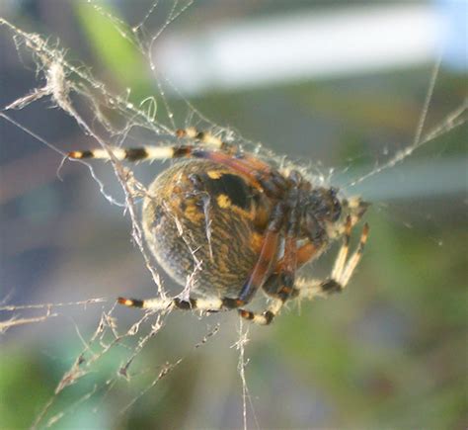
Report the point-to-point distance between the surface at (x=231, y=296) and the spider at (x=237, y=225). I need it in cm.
0.6 centimeters
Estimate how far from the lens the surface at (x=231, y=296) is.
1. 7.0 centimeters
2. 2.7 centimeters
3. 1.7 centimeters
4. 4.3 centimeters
1
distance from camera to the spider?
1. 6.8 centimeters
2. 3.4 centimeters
1
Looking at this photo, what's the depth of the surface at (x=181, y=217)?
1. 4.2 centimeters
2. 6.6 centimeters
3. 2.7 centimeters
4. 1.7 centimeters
2
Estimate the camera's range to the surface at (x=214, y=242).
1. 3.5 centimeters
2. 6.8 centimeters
2
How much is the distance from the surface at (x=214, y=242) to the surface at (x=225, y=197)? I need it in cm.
0.3 centimeters
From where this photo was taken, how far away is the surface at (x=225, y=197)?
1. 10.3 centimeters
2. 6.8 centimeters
2
